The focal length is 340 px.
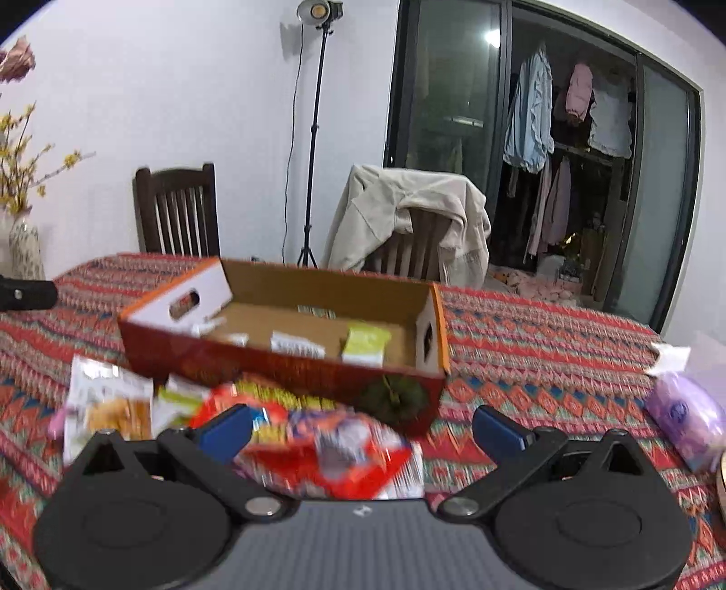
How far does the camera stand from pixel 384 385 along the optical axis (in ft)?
0.859

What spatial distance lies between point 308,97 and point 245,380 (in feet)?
5.875

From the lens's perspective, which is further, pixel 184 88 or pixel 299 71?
pixel 299 71

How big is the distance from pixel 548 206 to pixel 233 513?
3.412 meters

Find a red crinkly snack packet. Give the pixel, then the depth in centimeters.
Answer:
(345, 458), 19.3 centimeters

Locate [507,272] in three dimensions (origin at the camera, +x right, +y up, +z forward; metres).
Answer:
(1.492, 0.579, 3.235)

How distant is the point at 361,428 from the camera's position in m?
0.220

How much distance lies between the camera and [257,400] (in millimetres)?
243

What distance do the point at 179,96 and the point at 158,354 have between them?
102.6cm

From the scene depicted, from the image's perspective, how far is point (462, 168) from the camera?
72.51 inches

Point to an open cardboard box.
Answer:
(290, 358)

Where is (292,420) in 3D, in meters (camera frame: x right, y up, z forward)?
(-0.050, -0.064, 0.228)

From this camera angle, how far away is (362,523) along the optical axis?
0.052 meters

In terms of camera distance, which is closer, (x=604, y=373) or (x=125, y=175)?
(x=604, y=373)

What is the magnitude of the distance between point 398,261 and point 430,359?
37.27 inches

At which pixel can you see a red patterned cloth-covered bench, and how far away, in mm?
(522, 345), 464 mm

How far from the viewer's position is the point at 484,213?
1.086 metres

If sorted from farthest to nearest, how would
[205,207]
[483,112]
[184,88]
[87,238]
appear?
[483,112] > [205,207] > [184,88] > [87,238]

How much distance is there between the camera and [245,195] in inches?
54.54

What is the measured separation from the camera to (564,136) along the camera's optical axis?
7.327ft
